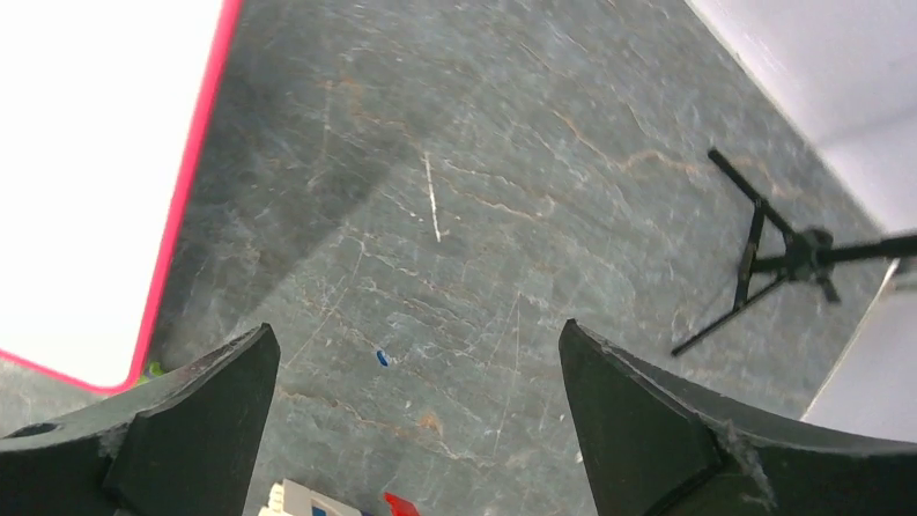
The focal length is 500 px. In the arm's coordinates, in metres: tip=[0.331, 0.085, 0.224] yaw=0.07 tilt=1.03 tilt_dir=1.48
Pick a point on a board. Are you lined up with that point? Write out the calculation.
Board: pixel (64, 174)
Going straight down, the gripper lands at: (344, 338)
Offset right in the image ≈ -0.139 m
Offset up in the image ≈ 0.073 m
Image right, in the arm's axes = (cos(yaw), sin(yaw)) = (cos(0.07), sin(0.07)) = (0.998, 0.070)
Image up, in the arm's axes = (-sin(yaw), cos(yaw)) = (-0.070, 0.998)
Move = offset right · image right + offset up · image up = -0.139 · (0.998, 0.070) + 0.073 · (-0.070, 0.998) = (-0.144, 0.063) m
New position = tip + move = (0.331, 0.085) + (-0.144, 0.063) = (0.187, 0.148) m
Distance to move = √((-0.144)² + 0.063²) = 0.157 m
Lined up (within 0.02 m)? 0.157 ≥ 0.02, so no
